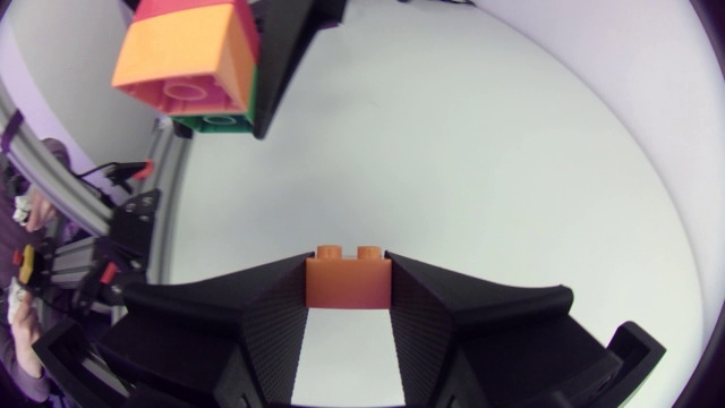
<question>Would you say the surface at <400, 287> lies more than 5 inches from where the camera is?</question>
<answer>No</answer>
<question>Tell me the distance from the camera to the surface at <165, 137>. Roughly is fine.</question>
<answer>14 inches</answer>
<question>What's the straight distance from the surface at <227, 255> over to the surface at <250, 75>? Roughly is fine.</question>
<answer>10 inches</answer>
<question>Length of the straight line joining the surface at <244, 109> and the surface at <400, 287>? Roughly is fine.</question>
<answer>3 inches</answer>
